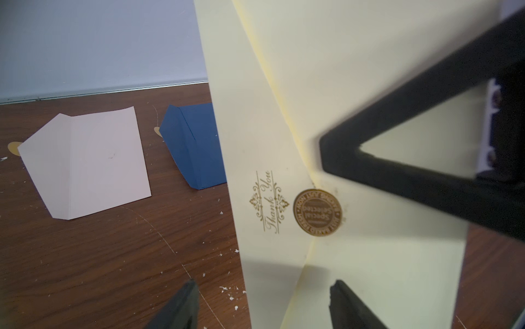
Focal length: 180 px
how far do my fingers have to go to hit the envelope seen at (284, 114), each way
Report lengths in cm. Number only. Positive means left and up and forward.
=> [-1.0, 7.4, 3.0]
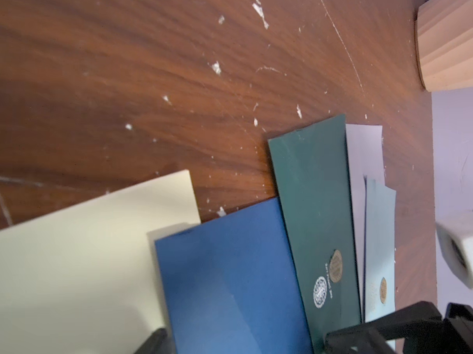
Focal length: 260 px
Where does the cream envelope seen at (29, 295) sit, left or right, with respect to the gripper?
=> left
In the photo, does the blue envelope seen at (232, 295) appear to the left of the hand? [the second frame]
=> Yes.
